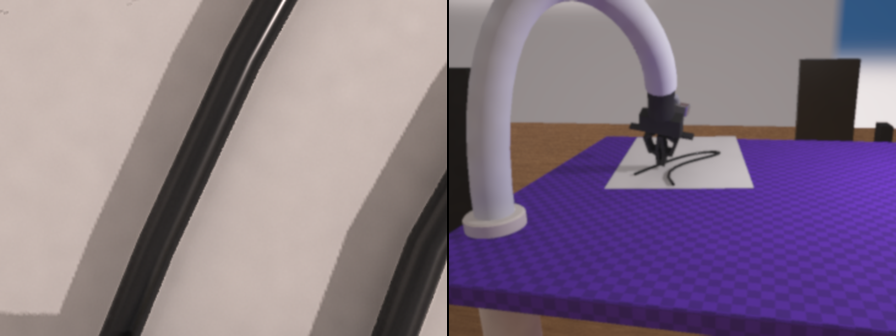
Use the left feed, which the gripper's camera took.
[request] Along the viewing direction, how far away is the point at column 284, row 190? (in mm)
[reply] Approx. 112 mm.
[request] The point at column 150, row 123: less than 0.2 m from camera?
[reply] Yes.
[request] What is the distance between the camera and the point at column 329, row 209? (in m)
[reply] Approx. 0.110 m.
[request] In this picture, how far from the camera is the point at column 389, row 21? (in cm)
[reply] Approx. 11.0 cm.
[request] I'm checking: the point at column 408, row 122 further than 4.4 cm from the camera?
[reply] Yes.
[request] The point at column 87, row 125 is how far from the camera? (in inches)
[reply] Approx. 4.6 in.
